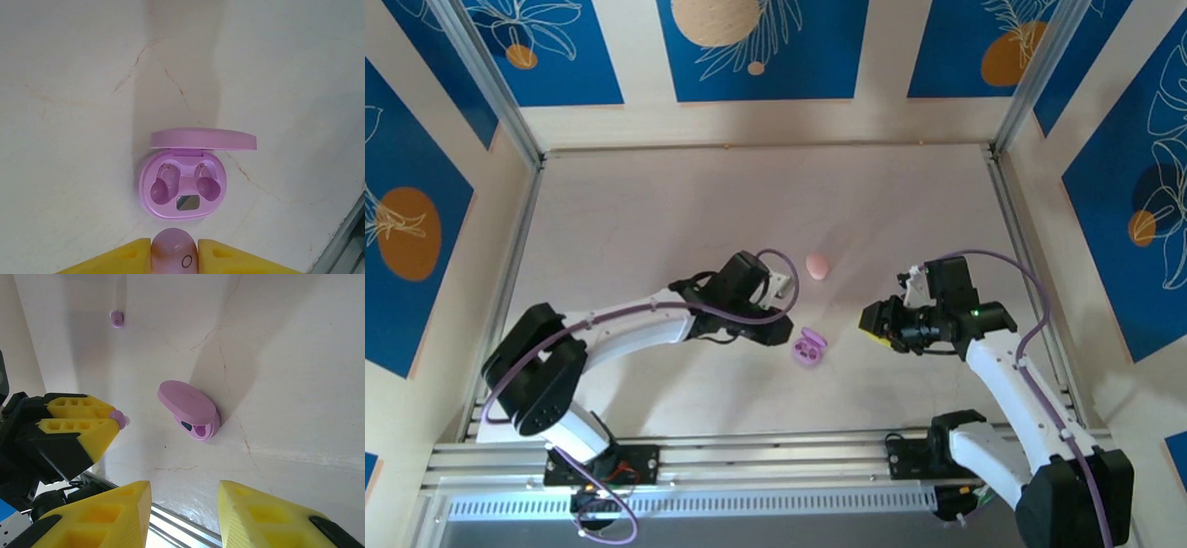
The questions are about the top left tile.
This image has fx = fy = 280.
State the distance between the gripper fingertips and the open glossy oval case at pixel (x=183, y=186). 0.070 metres
